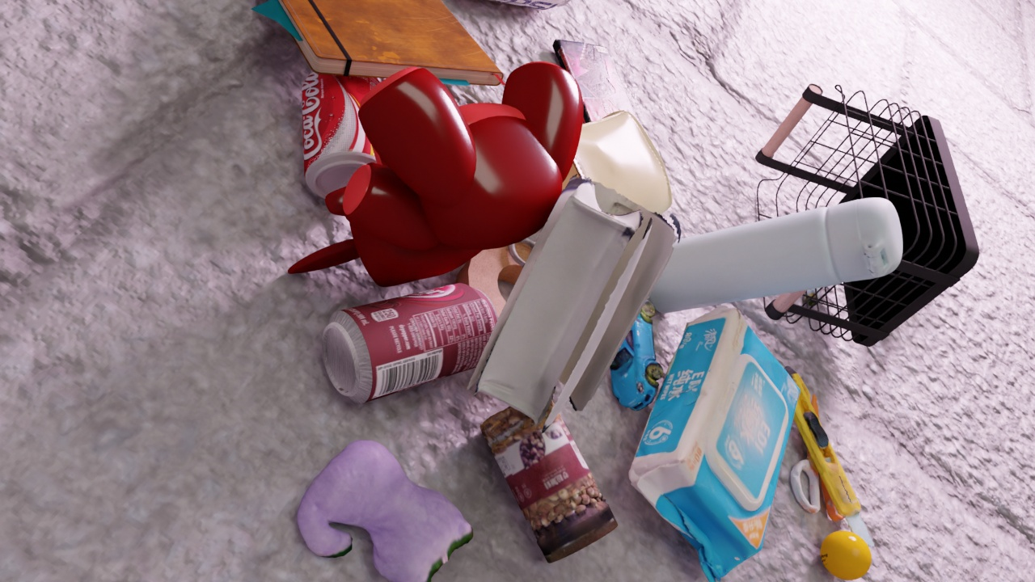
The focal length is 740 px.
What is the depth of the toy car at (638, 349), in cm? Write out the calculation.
Opposite edges: (656, 311), (613, 393)
Actual size parallel to the image plane ≈ 7.7 cm
Apparent size = √((656 - 613)² + (393 - 311)²) = 93 px
Distance from the camera = focal length × actual size / apparent size = 740 × 7.7 / 93 = 61.3 cm
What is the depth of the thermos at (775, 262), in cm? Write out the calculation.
Opposite edges: (653, 285), (903, 242)
Actual size parallel to the image plane ≈ 21.7 cm
Apparent size = √((903 - 653)² + (285 - 242)²) = 254 px
Distance from the camera = focal length × actual size / apparent size = 740 × 21.7 / 254 = 63.2 cm
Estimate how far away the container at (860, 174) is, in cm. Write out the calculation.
Opposite edges: (861, 91), (861, 344)
Actual size parallel to the image plane ≈ 25.9 cm
Apparent size = 344 - 91 = 253 px
Distance from the camera = focal length × actual size / apparent size = 740 × 25.9 / 253 = 75.8 cm
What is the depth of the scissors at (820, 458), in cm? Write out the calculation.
Opposite edges: (794, 379), (852, 517)
Actual size parallel to the image plane ≈ 14.1 cm
Apparent size = √((852 - 794)² + (517 - 379)²) = 150 px
Distance from the camera = focal length × actual size / apparent size = 740 × 14.1 / 150 = 69.6 cm
